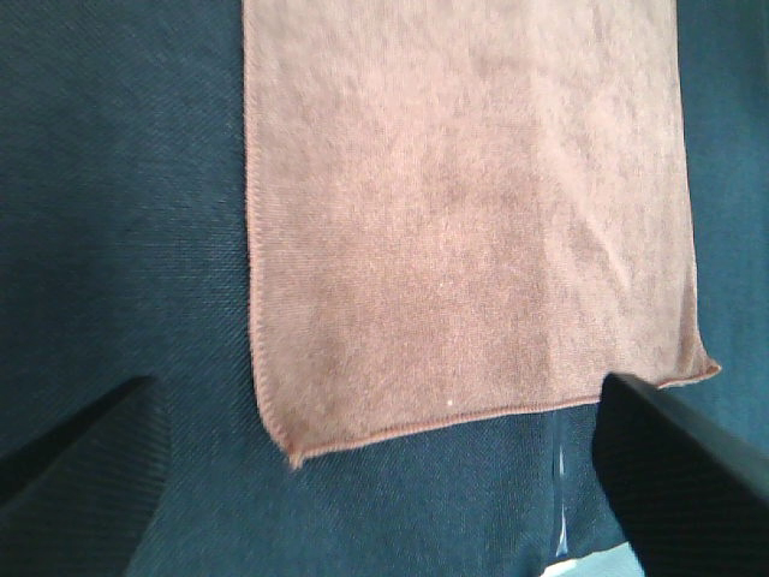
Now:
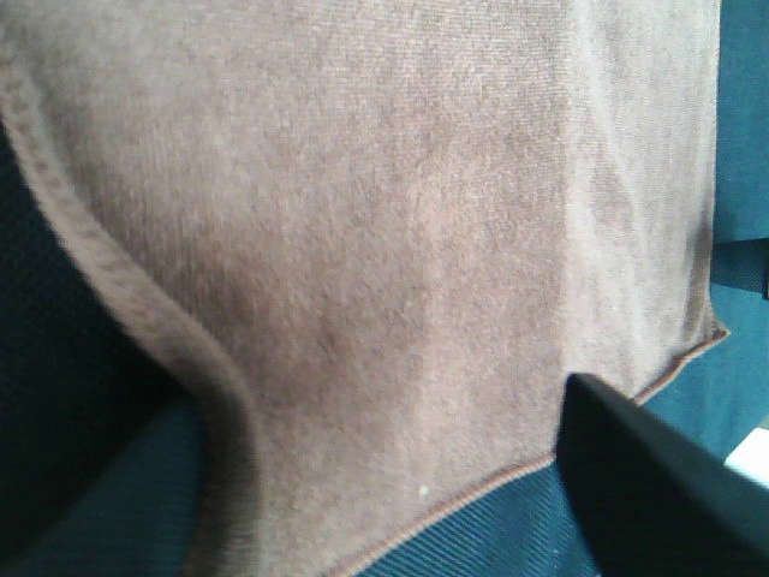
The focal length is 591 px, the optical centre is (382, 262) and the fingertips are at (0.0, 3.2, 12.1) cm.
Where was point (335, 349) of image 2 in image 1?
[390, 297]
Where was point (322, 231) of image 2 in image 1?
[387, 233]
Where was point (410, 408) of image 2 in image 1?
[439, 347]
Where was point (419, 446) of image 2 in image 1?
[446, 374]
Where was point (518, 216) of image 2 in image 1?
[512, 243]
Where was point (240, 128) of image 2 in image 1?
[349, 178]
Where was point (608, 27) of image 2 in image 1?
[579, 137]
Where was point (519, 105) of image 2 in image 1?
[509, 177]
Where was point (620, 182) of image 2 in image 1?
[593, 234]
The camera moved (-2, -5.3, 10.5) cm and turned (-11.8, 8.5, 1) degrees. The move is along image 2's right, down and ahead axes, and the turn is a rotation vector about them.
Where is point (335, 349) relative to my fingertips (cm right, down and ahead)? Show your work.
In image 1: (390, 297)
Lens distortion: small
With the camera's turn undone = (390, 297) rotated by (11.8, -8.5, -1) degrees = (301, 175)
Parallax in y = 175 - 349 = -174 px
Pixels from centre = 175 - 262 = -87 px
Depth = (focal length * move down - pixels from centre * move ahead) / parallax = (591 * (-5.3) - (-87) * 10.5) / (-174) = (-3132.3 - (-913.5)) / (-174) = -2218.8 / (-174) = 12.8 cm
Right of the camera = (x - centre x) * depth / focal length = (335 - 382) * 12.8 / 591 = -1.0 cm
Down from the camera = (y - centre y) * depth / focal length = (349 - 262) * 12.8 / 591 = 1.9 cm
From the fingertips = (right, down, depth) - fingertips = (-1.0, 1.9, 12.8) - (0.0, 3.2, 12.1) = (-1.0, -1.3, 0.7) cm
Between the fingers? maybe
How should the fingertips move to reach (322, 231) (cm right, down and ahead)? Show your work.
In image 1: (387, 233)
Lens distortion: small
With the camera's turn undone = (387, 233) rotated by (11.8, -8.5, -1) degrees = (296, 107)
Parallax in y = 107 - 231 = -124 px
Pixels from centre = 107 - 262 = -155 px
Depth = (focal length * move down - pixels from centre * move ahead) / parallax = (591 * (-5.3) - (-155) * 10.5) / (-124) = (-3132.3 - (-1627.5)) / (-124) = -1504.8 / (-124) = 12.1 cm
Right of the camera = (x - centre x) * depth / focal length = (322 - 382) * 12.1 / 591 = -1.2 cm
Down from the camera = (y - centre y) * depth / focal length = (231 - 262) * 12.1 / 591 = -0.6 cm
From the fingertips = (right, down, depth) - fingertips = (-1.2, -0.6, 12.1) - (0.0, 3.2, 12.1) = (-1.2, -3.8, 0.0) cm
Between the fingers? no
